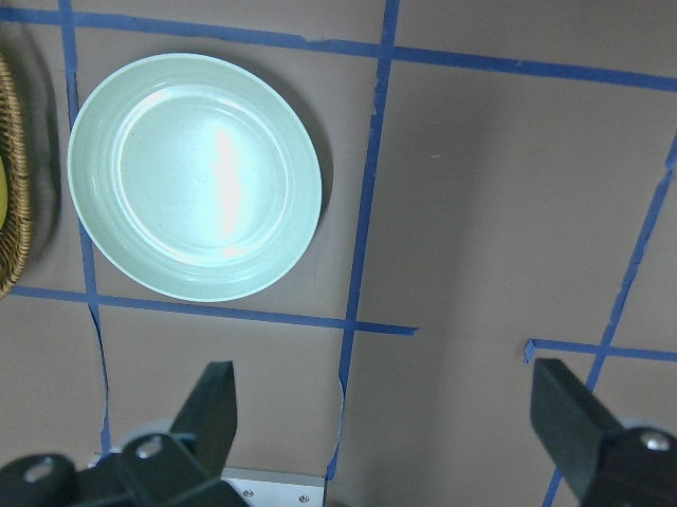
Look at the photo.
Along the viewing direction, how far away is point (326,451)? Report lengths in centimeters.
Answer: 51.4cm
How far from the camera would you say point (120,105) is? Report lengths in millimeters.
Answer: 369mm
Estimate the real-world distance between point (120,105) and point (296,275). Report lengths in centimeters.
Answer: 19.3cm
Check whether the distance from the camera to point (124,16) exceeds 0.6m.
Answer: no
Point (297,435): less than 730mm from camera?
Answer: yes
